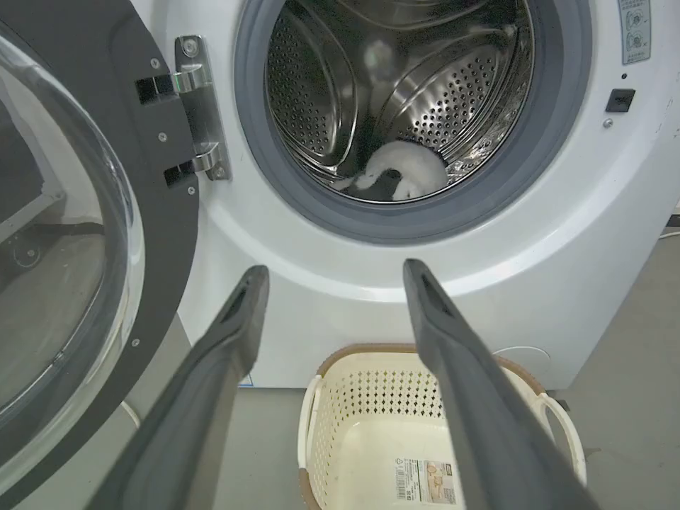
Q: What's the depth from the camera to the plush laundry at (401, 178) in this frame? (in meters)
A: Somewhere near 0.557 meters.
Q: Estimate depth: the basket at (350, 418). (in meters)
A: Looks like 0.555 meters.
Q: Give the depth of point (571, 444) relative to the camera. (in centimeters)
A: 36.8 centimeters or so.
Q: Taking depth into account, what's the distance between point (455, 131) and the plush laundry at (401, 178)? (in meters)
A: approx 0.229 meters
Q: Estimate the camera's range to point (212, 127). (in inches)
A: 13.8 inches from the camera.
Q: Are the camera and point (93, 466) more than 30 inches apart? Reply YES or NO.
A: NO
